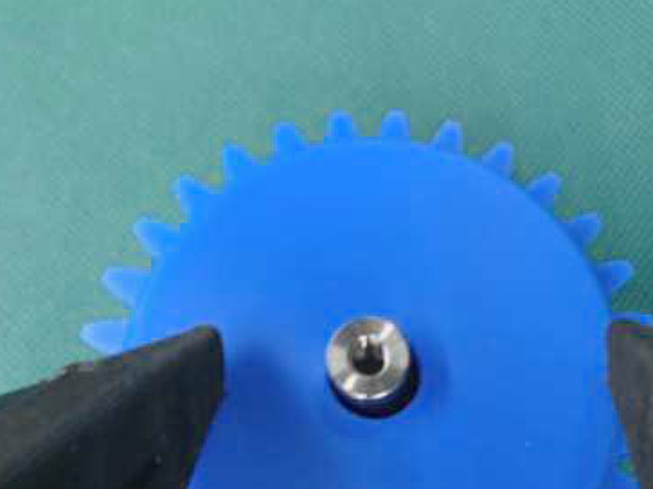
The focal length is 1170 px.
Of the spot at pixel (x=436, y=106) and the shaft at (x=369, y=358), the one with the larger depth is the spot at pixel (x=436, y=106).
